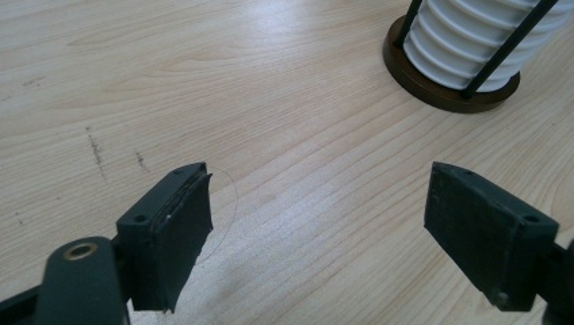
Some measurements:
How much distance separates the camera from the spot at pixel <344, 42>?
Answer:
~243 millimetres.
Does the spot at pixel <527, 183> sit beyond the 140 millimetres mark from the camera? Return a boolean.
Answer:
True
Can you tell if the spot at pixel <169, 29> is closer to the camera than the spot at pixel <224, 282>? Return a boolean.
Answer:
False
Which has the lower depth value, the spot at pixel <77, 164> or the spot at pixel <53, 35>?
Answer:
The spot at pixel <77, 164>.
